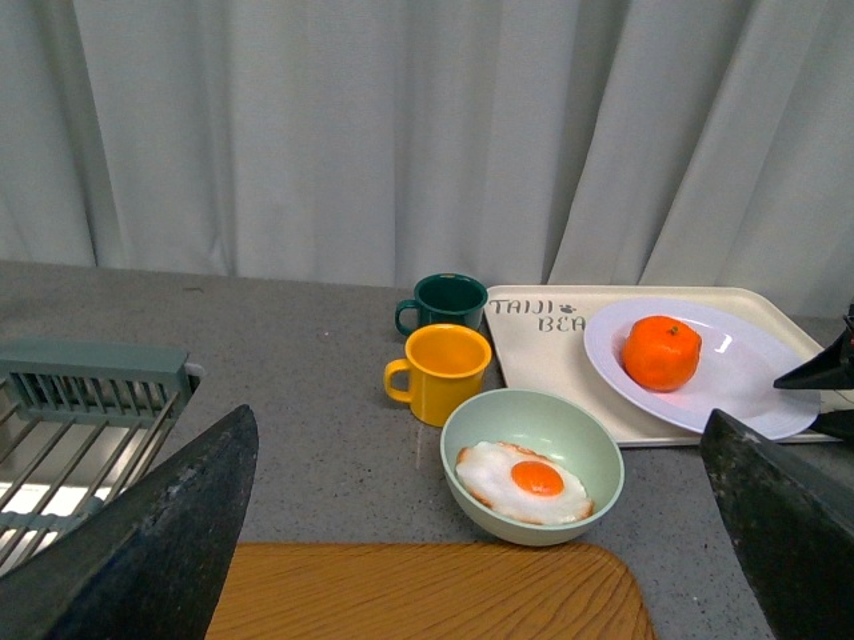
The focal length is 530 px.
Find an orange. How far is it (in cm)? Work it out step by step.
Location: (662, 347)
Endpoints: (644, 387), (678, 320)
Size in pixels = √((678 − 644)² + (387 − 320)²) = 75 px
Actual size ≈ 7.5 cm
Depth = focal length × actual size ÷ size in pixels = 530 × 7.5 ÷ 75 = 53.0 cm
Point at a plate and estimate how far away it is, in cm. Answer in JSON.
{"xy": [742, 359], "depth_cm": 59.8}
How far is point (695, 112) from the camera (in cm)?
57.7
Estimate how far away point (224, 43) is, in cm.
54.4
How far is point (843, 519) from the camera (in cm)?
7.0
